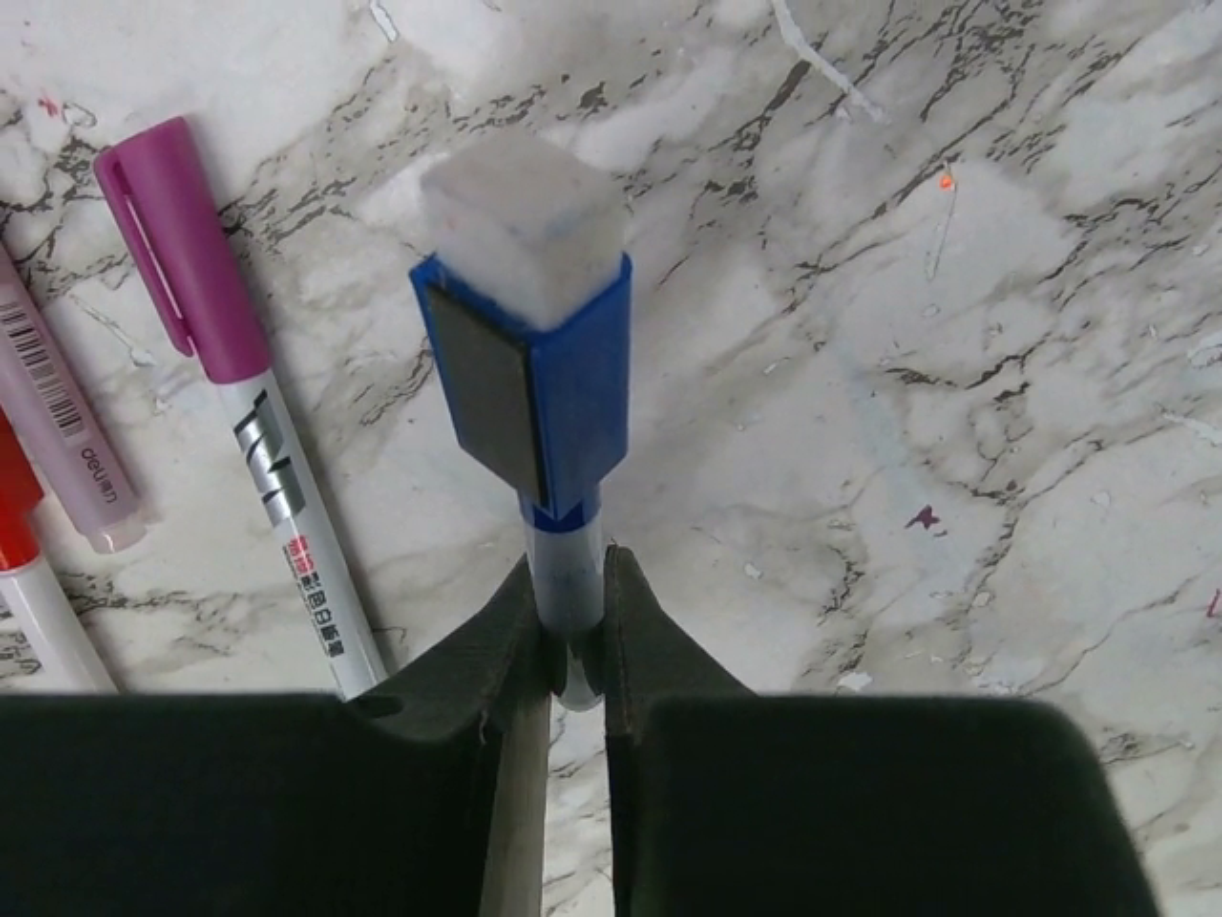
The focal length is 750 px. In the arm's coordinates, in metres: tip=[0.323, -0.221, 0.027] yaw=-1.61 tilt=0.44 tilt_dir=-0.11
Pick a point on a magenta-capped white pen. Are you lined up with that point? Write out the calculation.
Magenta-capped white pen: at (239, 413)
Spot straight below the gripper: (583, 562)
Error right in the picture ≈ -0.061 m
Error up in the picture ≈ 0.033 m
Picture right, in the arm's axes = (cos(yaw), sin(yaw)) = (cos(-1.61), sin(-1.61)) = (-0.039, -0.999)
Picture up, in the arm's axes = (-sin(yaw), cos(yaw)) = (0.999, -0.039)
Move = error right · picture right + error up · picture up = -0.061 · (-0.039, -0.999) + 0.033 · (0.999, -0.039) = (0.035, 0.060) m
Target = tip + move = (0.323, -0.221) + (0.035, 0.060) = (0.358, -0.161) m
Distance to move = √(0.035² + 0.060²) = 0.069 m
Lined up (within 0.02 m)? 0.069 ≥ 0.02, so no
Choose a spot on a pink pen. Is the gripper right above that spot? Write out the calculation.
Pink pen: at (285, 516)
Spot straight below the gripper: (583, 562)
Error right in the picture ≈ -0.057 m
Error up in the picture ≈ 0.011 m
Picture right, in the arm's axes = (cos(yaw), sin(yaw)) = (cos(-1.61), sin(-1.61)) = (-0.039, -0.999)
Picture up, in the arm's axes = (-sin(yaw), cos(yaw)) = (0.999, -0.039)
Move = error right · picture right + error up · picture up = -0.057 · (-0.039, -0.999) + 0.011 · (0.999, -0.039) = (0.013, 0.057) m
Target = tip + move = (0.323, -0.221) + (0.013, 0.057) = (0.336, -0.164) m
Distance to move = √(0.013² + 0.057²) = 0.058 m
Lined up (within 0.02 m)? 0.058 ≥ 0.02, so no
